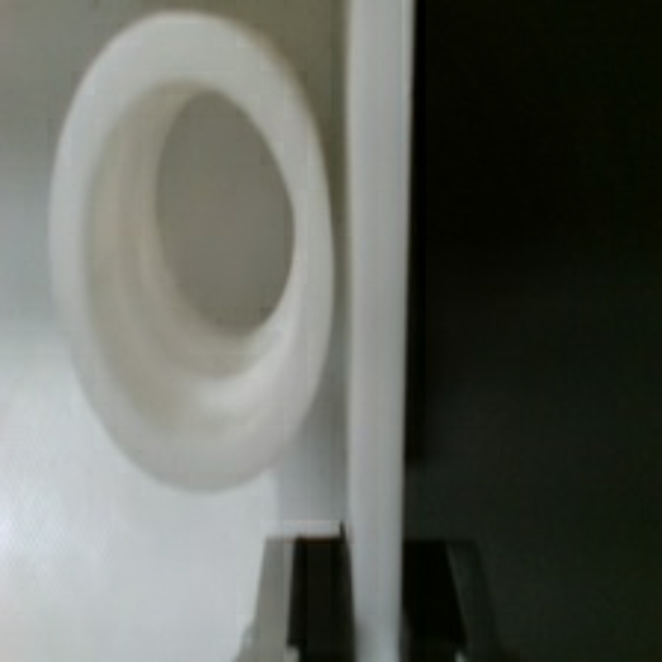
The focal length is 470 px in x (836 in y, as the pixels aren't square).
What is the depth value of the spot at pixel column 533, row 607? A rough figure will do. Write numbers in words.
four inches
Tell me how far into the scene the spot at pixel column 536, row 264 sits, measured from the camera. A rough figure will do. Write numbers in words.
four inches
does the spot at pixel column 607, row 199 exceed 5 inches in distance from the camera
no
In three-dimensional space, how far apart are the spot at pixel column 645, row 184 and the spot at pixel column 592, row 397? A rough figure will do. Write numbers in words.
one inch
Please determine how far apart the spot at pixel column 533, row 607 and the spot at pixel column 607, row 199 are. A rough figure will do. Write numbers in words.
two inches
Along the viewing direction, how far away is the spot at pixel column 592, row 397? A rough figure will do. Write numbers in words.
four inches
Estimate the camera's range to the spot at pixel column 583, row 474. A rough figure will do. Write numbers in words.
four inches
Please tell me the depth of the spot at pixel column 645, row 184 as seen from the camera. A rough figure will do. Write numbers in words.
four inches
